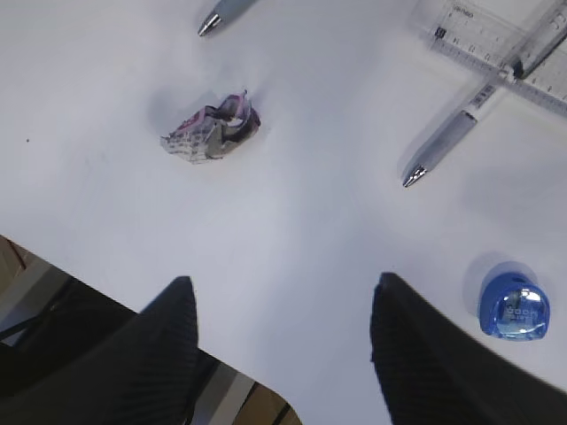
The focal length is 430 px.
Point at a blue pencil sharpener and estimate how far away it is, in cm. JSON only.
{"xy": [515, 305], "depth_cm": 26.6}
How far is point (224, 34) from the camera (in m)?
0.268
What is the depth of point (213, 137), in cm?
25.0
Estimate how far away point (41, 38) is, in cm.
27.7
